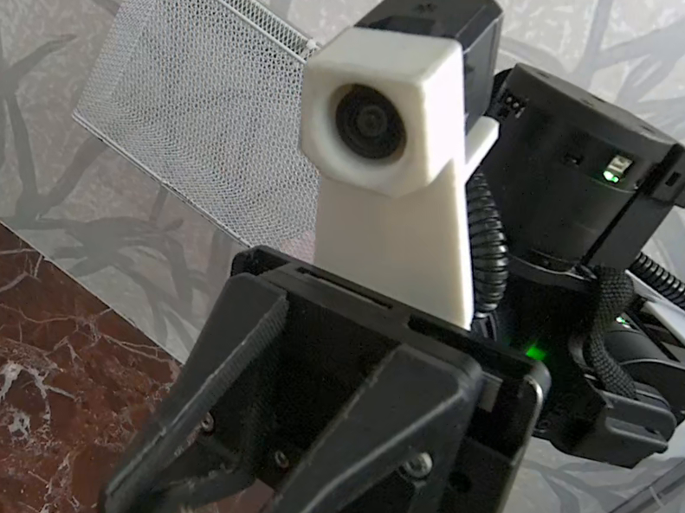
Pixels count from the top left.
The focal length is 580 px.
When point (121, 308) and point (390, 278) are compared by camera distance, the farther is point (121, 308).
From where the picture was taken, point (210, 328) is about 16.5 centimetres away.
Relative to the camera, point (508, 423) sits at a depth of 17.6 centimetres.
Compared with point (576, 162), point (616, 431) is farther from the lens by 4.7 centimetres.
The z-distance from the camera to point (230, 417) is 18.0 centimetres.
